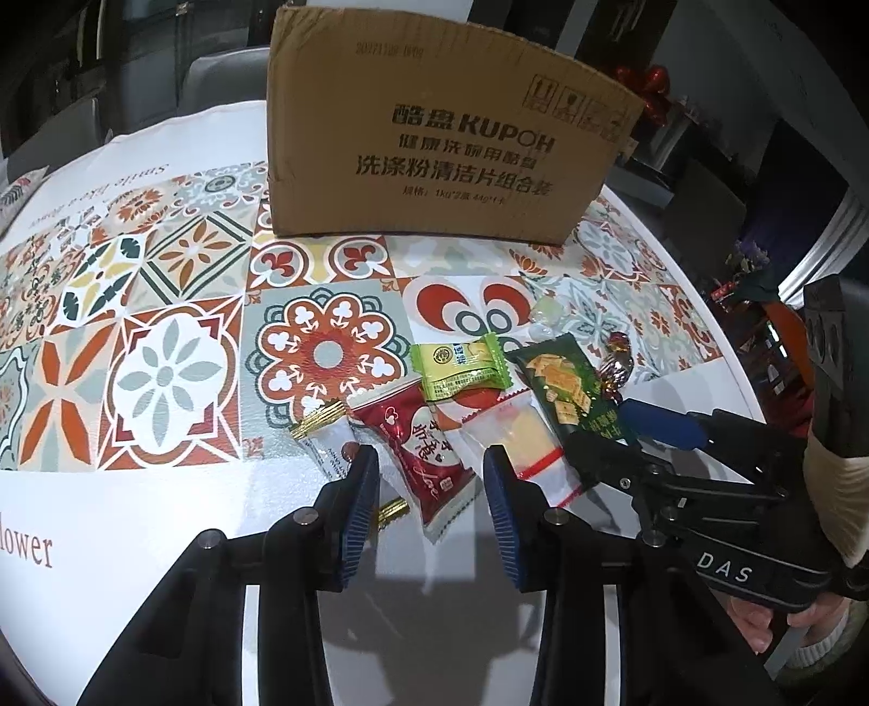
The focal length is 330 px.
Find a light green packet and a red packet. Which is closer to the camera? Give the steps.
Light green packet: pixel (461, 369), depth ≈ 16.2 cm
Red packet: pixel (418, 440), depth ≈ 12.9 cm
Depths: 12.9 < 16.2
Closer: red packet
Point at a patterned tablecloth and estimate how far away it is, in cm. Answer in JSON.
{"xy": [162, 380], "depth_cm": 13.2}
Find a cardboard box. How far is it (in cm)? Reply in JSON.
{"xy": [434, 136], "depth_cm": 15.5}
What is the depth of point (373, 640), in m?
0.100
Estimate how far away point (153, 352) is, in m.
0.137
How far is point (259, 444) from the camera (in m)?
0.131
